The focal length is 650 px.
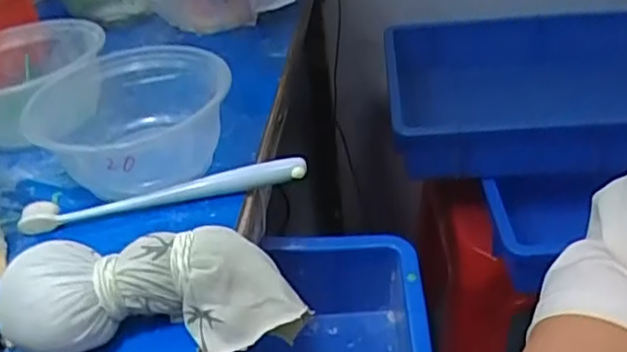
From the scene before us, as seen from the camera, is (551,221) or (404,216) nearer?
(551,221)

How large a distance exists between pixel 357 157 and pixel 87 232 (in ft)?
2.66

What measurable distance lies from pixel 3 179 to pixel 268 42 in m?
0.25

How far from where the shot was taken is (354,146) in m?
1.14

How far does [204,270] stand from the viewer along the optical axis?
0.33 m

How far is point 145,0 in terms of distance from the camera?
652 mm

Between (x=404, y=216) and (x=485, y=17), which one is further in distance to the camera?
(x=404, y=216)

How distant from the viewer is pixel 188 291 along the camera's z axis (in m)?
0.33

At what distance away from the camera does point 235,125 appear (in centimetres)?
50.0

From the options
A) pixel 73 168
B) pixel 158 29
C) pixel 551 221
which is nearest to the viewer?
pixel 73 168

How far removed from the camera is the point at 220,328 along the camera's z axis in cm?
32.6

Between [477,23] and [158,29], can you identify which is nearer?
[158,29]

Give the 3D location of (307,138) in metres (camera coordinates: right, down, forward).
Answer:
(-0.010, -0.060, 1.037)

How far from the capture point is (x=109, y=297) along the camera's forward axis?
0.32 metres

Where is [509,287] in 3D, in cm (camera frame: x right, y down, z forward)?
(22.9, 13.1, 76.4)

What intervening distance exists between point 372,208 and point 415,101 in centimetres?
59.3

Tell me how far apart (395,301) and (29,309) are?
11.19 inches

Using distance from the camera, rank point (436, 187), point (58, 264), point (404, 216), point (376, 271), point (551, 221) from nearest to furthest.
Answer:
point (58, 264) → point (376, 271) → point (551, 221) → point (436, 187) → point (404, 216)

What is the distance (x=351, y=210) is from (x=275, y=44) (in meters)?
0.81

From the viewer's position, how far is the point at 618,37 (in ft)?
2.97

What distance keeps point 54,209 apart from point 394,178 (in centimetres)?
100.0

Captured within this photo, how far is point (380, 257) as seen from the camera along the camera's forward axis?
18.90 inches

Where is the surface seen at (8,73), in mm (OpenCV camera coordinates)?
(-255, -85, 544)
